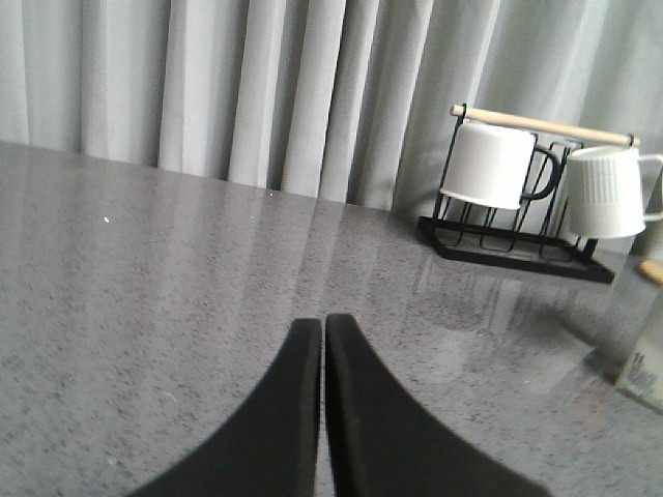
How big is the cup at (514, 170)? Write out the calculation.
Real size ≈ 12.9 cm
Edge pixels: (451, 156), (557, 180)
Size in the image = sqrt((557 - 451)^2 + (180 - 156)^2) = 109 px
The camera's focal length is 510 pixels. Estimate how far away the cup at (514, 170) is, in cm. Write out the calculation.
Depth = focal length * real size / size in the image = 510 * 12.9 / 109 = 60.4 cm
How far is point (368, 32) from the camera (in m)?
0.702
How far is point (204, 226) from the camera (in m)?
0.574
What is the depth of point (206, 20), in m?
0.722
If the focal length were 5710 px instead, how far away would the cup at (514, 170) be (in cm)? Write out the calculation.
Depth = focal length * real size / size in the image = 5710 * 12.9 / 109 = 675.8 cm
